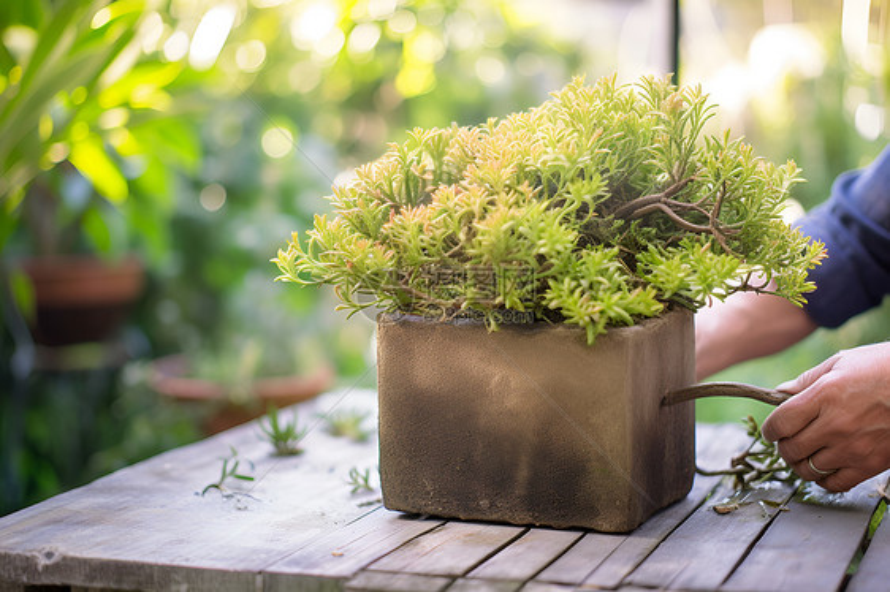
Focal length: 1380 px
viewer distance to the small green sprig on table at column 228, row 472 = 1.25 m
the terracotta pot in background at column 81, row 296 or the green succulent plant at column 562, row 214 in front = the green succulent plant
distance from camera to the potted plant at column 550, row 299 = 1.04 m
camera depth of the square stone pot at column 536, row 421 = 1.08 m
